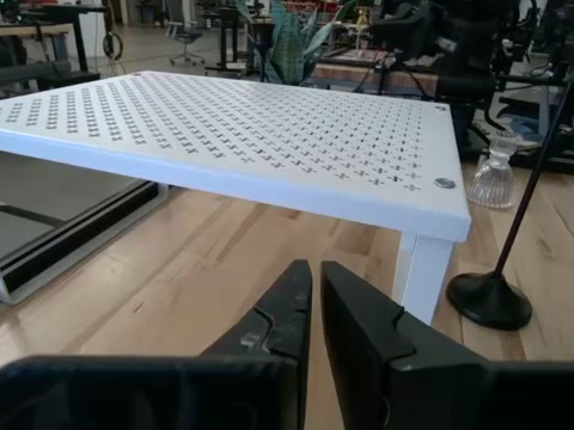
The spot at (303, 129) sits 25.1 cm from the camera.
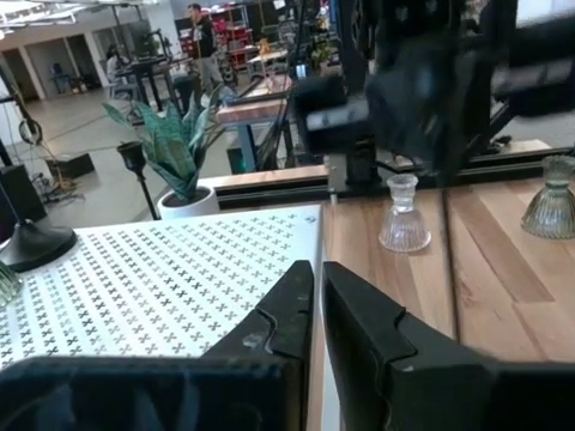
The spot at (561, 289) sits 41.2 cm from the camera.
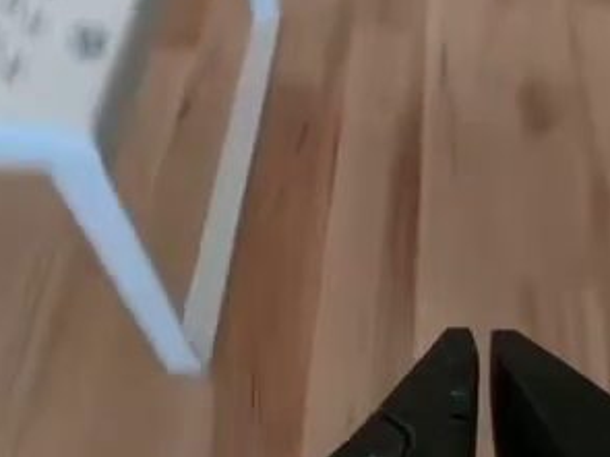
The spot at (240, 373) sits 29.3 cm from the camera.
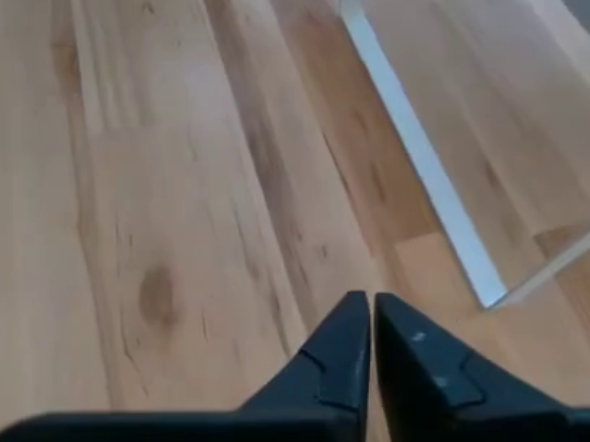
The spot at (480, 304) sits 22.7 cm from the camera.
